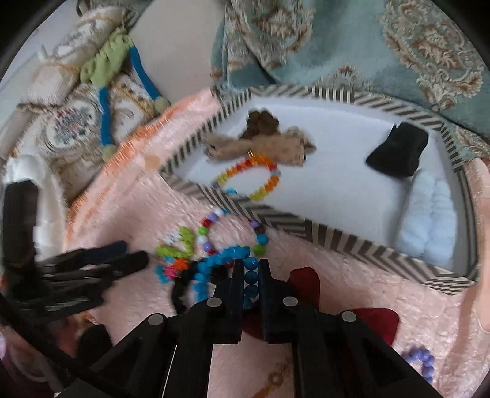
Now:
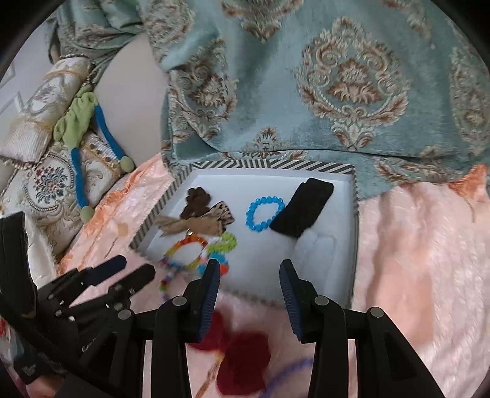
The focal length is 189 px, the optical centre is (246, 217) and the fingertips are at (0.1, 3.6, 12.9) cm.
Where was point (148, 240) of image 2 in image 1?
[188, 167]
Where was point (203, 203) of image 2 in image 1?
[270, 126]
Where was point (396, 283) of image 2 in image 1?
out of view
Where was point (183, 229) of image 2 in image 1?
[242, 153]
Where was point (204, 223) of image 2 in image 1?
[277, 144]
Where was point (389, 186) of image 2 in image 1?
[474, 154]
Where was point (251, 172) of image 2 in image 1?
[329, 105]
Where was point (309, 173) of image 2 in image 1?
[399, 118]
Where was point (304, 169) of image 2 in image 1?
[394, 112]
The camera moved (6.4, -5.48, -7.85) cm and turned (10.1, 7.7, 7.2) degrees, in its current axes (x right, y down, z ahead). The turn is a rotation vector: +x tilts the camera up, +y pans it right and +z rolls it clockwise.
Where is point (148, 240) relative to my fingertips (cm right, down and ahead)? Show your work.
Same point in image 1: (188, 167)
Lens distortion: too large to triangulate
Depth ≈ 31.1 cm
Right of the camera ≈ -18.0 cm
Down from the camera ≈ 4.3 cm
Offset = (right, down, depth) − fingertips = (-18.0, 4.3, 31.1) − (0.1, 3.6, 12.9) = (-18.1, 0.7, 18.2) cm
Is that point where the fingertips would close? no
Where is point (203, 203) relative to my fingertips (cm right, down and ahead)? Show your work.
Same point in image 1: (270, 126)
Lens distortion: too large to triangulate
Depth ≈ 32.6 cm
Right of the camera ≈ -7.7 cm
Down from the camera ≈ -2.5 cm
Offset = (right, down, depth) − fingertips = (-7.7, -2.5, 32.6) − (0.1, 3.6, 12.9) = (-7.8, -6.1, 19.7) cm
Is that point where the fingertips would close? no
